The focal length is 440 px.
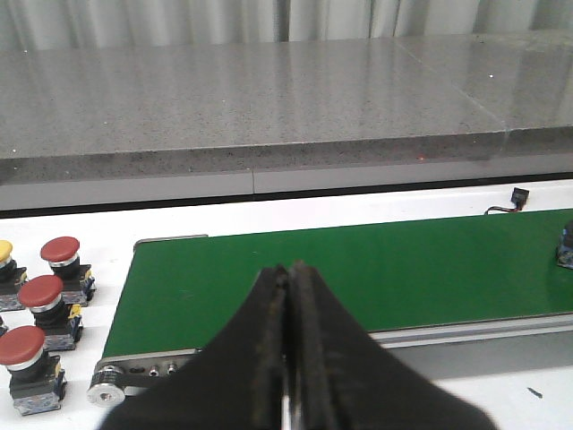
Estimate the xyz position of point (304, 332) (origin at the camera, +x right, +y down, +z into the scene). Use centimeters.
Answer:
(0.3, 2.5, 7.9)

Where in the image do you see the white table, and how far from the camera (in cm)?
(79, 387), 40.5 cm

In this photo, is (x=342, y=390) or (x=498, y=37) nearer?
(x=342, y=390)

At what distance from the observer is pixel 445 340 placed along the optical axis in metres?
0.380

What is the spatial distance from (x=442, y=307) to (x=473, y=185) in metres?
0.368

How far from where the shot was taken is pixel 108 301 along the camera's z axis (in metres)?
0.498

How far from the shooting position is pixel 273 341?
7.5cm

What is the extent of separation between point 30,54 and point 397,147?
94.8 cm

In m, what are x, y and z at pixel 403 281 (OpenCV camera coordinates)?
(0.109, 0.081, 0.414)

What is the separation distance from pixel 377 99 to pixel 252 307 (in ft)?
2.362

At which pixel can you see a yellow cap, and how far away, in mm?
(4, 252), 459 mm

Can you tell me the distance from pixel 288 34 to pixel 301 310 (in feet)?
3.931

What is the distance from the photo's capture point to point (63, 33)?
1.129m

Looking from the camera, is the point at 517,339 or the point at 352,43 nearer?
the point at 517,339

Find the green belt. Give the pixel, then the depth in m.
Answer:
[358, 273], 0.426 m

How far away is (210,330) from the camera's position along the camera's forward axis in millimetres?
372

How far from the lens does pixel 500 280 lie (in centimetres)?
41.2

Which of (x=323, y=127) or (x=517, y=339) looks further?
(x=323, y=127)

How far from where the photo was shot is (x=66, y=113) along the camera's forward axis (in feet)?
2.402

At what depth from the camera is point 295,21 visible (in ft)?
3.860
